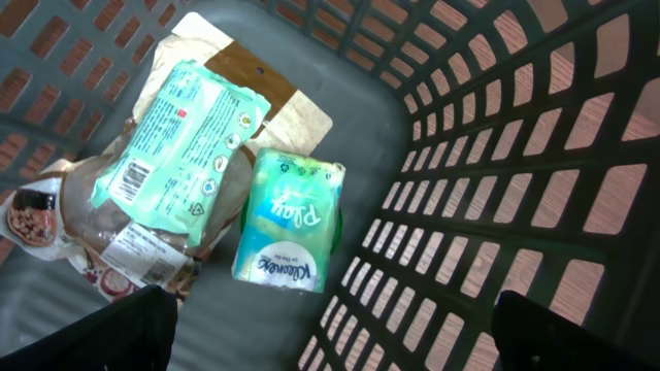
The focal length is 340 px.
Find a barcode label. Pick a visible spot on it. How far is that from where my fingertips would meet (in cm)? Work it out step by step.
Where the fingertips would meet: at (327, 304), depth: about 9.5 cm
Barcode label: at (129, 180), depth: about 22.1 cm
Ahead = object depth - fingertip depth = 22.1 - 9.5 = 12.6 cm
Right of the fingertips: about -13.3 cm
Down from the fingertips: about -3.7 cm
Total distance = sqrt(ahead^2 + right^2 + down^2) = sqrt(12.6^2 + (-13.3)^2 + (-3.7)^2) = 18.7 cm
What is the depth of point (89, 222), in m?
0.229
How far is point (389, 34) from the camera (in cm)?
23.9
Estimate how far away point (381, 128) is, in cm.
30.9
